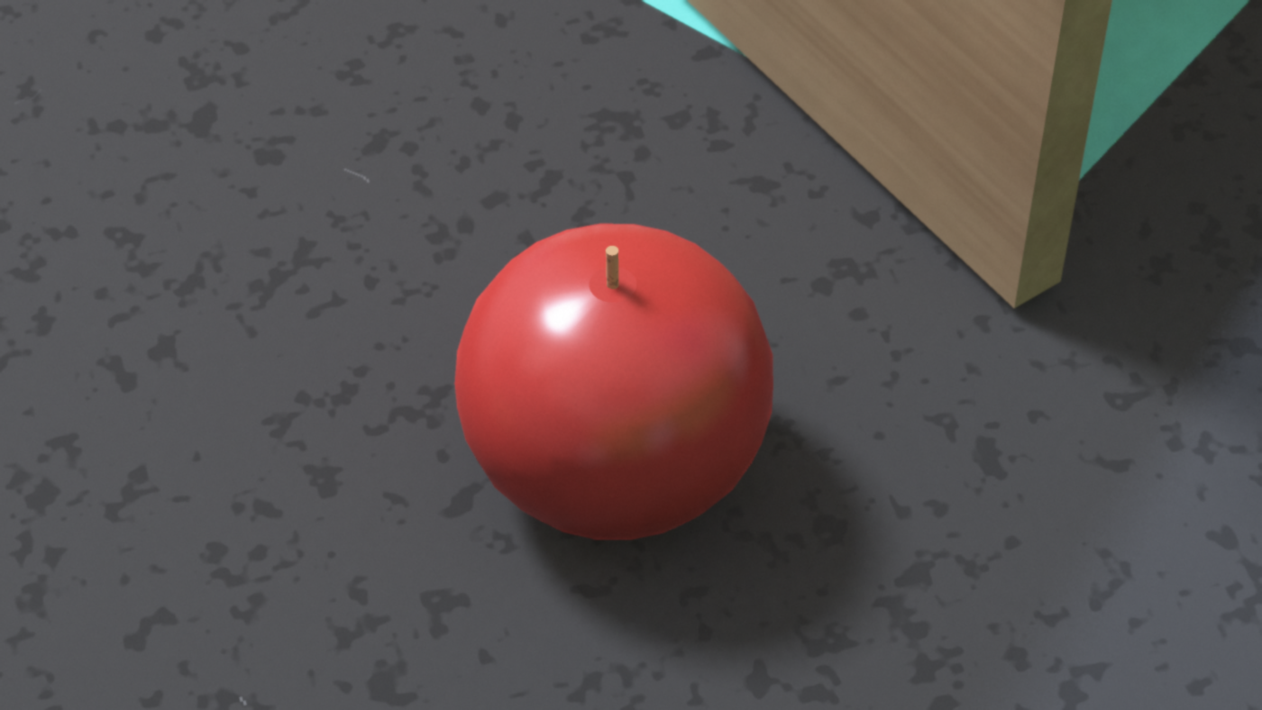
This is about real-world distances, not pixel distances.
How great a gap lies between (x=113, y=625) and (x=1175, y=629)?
22.2 centimetres

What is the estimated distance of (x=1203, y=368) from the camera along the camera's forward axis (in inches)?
22.73

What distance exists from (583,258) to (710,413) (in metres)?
0.041

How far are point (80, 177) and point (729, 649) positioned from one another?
205 mm

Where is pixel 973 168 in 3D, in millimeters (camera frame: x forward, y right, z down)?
(572, 76, -42)

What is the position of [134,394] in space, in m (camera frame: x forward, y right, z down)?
(0.575, -0.111, 0.009)

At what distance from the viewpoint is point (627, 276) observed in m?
0.514

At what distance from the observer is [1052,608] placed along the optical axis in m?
0.536

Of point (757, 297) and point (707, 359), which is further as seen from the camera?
point (757, 297)

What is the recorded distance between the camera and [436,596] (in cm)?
53.9

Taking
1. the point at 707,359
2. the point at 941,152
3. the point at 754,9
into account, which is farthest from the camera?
the point at 754,9

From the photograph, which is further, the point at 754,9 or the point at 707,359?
the point at 754,9

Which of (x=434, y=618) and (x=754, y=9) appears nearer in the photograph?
(x=434, y=618)

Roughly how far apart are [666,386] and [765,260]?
10.1 centimetres

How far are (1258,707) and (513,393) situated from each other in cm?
16.4

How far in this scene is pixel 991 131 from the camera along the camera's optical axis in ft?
1.832

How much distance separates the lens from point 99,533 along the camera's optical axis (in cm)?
55.0

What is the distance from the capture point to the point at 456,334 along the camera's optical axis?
0.585m

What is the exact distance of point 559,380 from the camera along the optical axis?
1.659 ft

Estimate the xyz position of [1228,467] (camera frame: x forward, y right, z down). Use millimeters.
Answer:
(560, 131, 25)

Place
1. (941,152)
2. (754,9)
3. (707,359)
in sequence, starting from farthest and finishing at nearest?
(754,9)
(941,152)
(707,359)

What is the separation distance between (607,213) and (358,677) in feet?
0.457

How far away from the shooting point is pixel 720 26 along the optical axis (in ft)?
2.109
